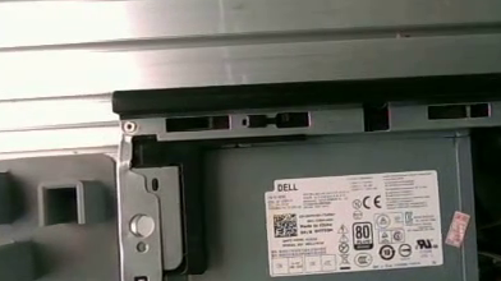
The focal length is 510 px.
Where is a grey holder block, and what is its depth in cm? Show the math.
Position in the image: (70, 201)
Edge pixels: (38, 204), (104, 201)
Size in pixels = sqrt((104 - 38)^2 + (204 - 201)^2) = 66 px
True size ≈ 4.5 cm
Distance = focal length * true size / size in pixels = 510 * 4.5 / 66 = 34.8 cm
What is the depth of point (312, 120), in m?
0.215
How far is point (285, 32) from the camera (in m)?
0.384
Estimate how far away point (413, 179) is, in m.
0.225
